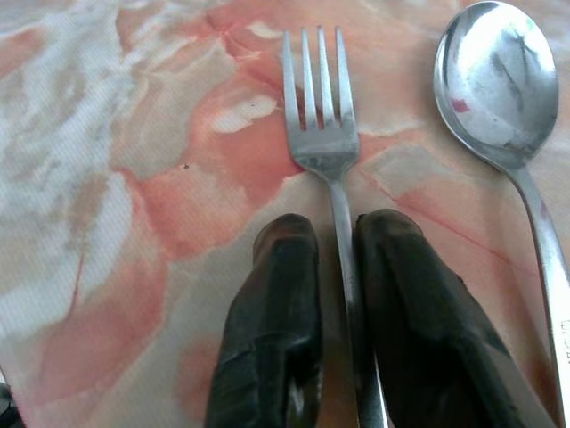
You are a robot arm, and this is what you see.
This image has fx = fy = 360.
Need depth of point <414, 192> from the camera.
0.113 metres
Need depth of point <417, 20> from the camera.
0.148 metres
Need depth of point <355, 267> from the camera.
0.105 metres
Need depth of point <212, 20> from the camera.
0.153 metres
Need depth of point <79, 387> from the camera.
0.092 metres
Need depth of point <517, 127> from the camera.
0.109 metres
